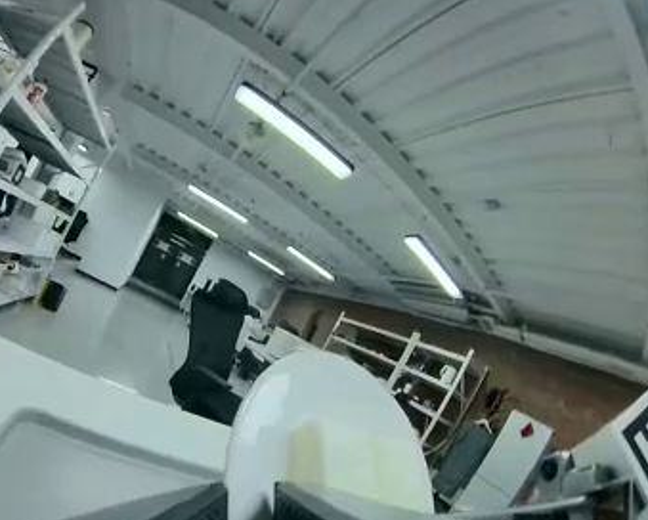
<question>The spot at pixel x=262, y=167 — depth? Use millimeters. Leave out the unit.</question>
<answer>3917</answer>
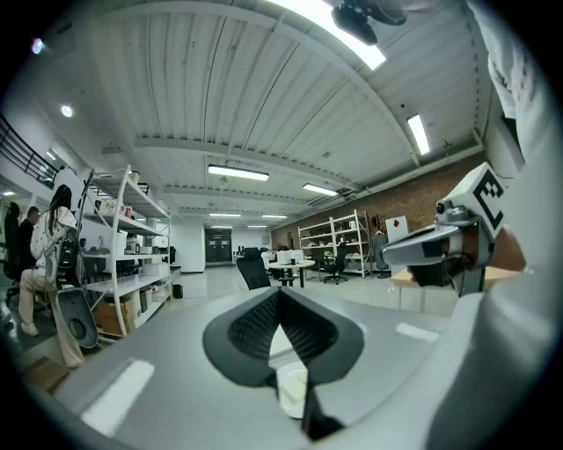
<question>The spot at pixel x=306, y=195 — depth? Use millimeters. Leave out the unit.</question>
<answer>4502</answer>
